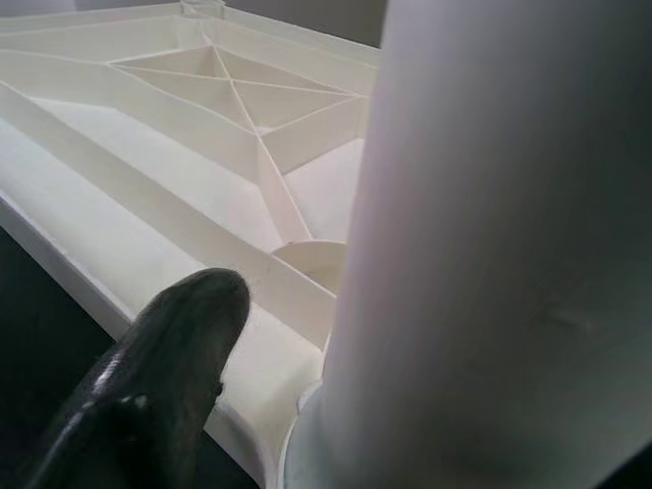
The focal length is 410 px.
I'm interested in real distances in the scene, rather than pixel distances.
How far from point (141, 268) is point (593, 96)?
0.128 metres

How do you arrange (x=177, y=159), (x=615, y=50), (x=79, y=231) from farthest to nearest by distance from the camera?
1. (x=177, y=159)
2. (x=79, y=231)
3. (x=615, y=50)

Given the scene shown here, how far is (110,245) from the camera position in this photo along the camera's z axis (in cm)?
13.9

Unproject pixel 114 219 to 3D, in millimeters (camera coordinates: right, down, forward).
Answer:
(-78, -6, 151)

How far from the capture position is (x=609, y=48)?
0.155 feet

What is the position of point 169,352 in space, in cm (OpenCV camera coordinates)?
(-2.4, 1.8, 6.2)

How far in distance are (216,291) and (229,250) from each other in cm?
6.0

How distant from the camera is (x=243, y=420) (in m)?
0.088

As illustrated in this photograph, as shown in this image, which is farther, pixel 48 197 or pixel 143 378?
pixel 48 197

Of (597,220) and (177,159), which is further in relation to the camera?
(177,159)

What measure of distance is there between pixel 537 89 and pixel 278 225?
0.400ft

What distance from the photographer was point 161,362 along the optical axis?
61mm

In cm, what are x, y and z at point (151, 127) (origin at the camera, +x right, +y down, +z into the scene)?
(-9.3, -5.8, 21.8)

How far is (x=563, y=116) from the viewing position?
51 mm

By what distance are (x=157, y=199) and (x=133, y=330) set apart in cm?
10.1

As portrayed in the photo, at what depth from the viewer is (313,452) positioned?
0.086 metres

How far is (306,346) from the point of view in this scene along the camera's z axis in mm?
112

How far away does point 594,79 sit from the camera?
0.049 metres

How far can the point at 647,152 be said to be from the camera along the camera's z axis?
0.047 m

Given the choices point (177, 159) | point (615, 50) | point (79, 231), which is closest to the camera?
point (615, 50)

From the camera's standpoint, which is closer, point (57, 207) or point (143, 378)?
point (143, 378)

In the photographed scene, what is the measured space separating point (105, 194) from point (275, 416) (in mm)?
122

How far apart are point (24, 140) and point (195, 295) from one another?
172 mm
